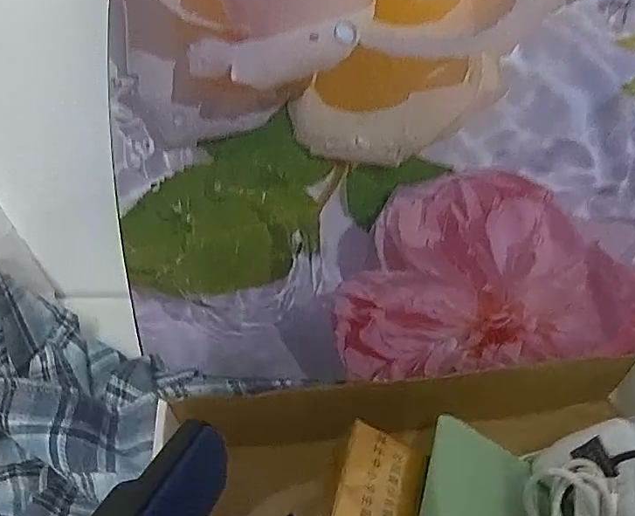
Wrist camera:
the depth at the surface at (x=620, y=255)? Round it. 9 inches.
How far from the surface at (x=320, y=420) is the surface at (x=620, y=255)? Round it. 7 inches.
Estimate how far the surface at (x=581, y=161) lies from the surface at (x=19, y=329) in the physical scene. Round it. 12 inches.
